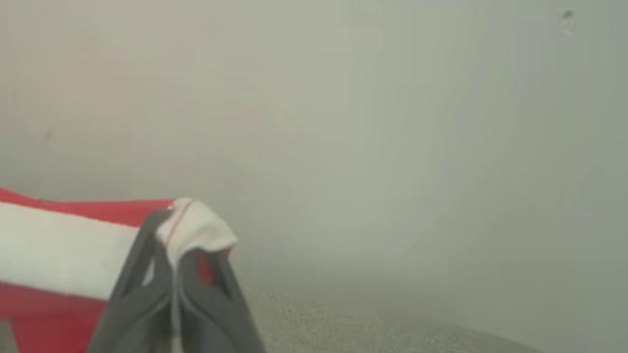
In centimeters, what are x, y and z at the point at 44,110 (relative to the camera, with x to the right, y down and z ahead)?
(-26.0, -6.7, 43.6)

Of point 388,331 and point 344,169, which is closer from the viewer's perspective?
point 388,331

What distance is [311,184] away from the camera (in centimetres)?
47.7

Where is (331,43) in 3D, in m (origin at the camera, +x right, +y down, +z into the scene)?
(0.012, -0.108, 0.418)

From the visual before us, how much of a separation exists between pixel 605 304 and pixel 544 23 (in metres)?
0.29

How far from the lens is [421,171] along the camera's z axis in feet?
1.54

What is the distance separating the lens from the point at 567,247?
0.51m

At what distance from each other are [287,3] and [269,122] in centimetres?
10.2

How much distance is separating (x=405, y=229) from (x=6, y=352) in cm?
37.1

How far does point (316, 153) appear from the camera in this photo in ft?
1.52

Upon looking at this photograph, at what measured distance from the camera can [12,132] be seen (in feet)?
1.46

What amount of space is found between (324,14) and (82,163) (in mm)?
271

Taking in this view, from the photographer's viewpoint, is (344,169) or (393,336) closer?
(393,336)

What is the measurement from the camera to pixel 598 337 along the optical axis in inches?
21.86

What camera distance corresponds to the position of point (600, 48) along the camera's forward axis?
42.4 centimetres

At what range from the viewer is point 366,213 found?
1.611 ft

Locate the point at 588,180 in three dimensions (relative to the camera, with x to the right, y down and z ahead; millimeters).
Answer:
(229, 5, 476)

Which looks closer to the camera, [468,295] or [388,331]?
[388,331]

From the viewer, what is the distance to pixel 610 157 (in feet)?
1.53

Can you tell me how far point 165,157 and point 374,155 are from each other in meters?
0.20

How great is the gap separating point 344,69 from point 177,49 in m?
0.14
